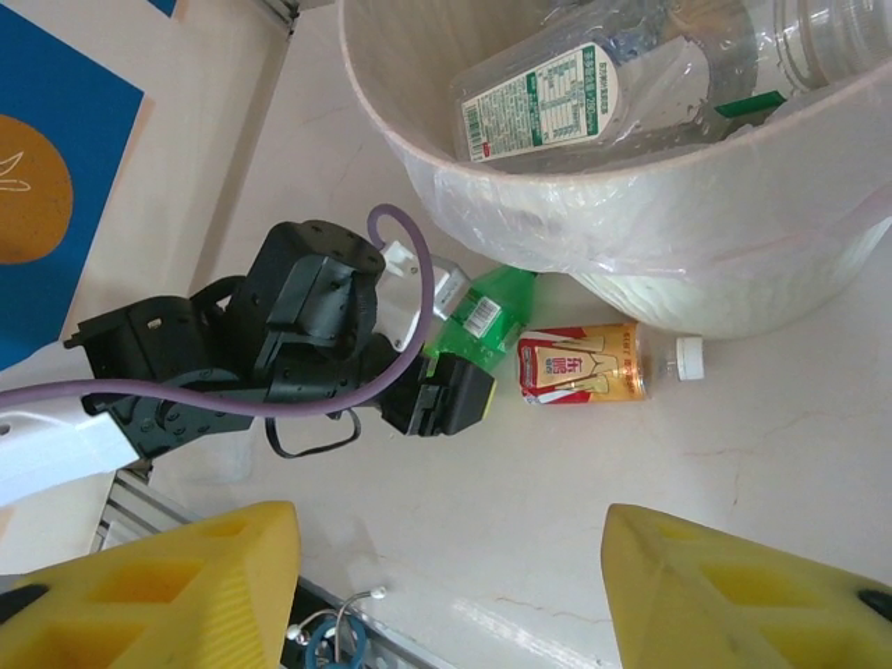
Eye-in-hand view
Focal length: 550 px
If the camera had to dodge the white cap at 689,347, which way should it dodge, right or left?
Left
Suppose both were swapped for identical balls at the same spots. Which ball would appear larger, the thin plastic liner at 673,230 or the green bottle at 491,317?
The thin plastic liner
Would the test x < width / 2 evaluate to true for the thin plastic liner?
No
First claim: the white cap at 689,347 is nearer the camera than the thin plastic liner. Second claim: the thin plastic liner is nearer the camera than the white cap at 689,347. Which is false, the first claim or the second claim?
The first claim
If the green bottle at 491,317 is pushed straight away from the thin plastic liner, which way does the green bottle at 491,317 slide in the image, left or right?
Left
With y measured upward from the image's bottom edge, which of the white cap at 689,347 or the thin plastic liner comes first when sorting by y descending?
The thin plastic liner
